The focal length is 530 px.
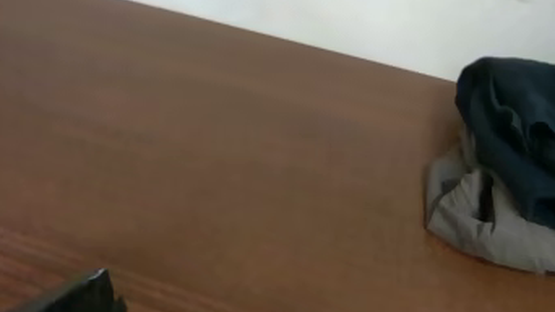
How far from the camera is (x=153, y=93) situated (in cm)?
49.9

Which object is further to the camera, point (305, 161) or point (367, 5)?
point (367, 5)

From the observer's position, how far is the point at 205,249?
0.349 m

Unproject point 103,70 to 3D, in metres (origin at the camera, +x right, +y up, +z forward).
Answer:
(-0.162, 0.082, 0.522)

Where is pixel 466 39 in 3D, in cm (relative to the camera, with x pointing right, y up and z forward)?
(21.5, 13.2, 56.7)

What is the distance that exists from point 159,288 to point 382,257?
14.0 cm

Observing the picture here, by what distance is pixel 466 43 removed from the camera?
0.569 m

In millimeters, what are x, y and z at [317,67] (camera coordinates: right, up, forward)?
(46, 99, 586)

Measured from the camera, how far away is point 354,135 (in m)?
0.479

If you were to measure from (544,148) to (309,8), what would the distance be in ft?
1.135

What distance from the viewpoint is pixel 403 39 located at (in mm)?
592

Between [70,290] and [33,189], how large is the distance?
0.317m

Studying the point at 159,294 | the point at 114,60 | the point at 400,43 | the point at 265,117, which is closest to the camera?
the point at 159,294

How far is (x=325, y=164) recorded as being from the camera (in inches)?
17.14

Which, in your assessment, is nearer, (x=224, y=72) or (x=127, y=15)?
(x=224, y=72)

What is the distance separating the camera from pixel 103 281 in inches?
3.91

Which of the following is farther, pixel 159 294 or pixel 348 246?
pixel 348 246

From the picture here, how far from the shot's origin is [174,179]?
1.318 feet

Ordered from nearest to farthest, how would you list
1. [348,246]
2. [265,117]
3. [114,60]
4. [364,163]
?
[348,246] < [364,163] < [265,117] < [114,60]

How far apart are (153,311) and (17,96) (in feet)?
0.838

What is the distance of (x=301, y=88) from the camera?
541mm

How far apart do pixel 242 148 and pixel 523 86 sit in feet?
0.768

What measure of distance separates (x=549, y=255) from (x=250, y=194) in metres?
0.214
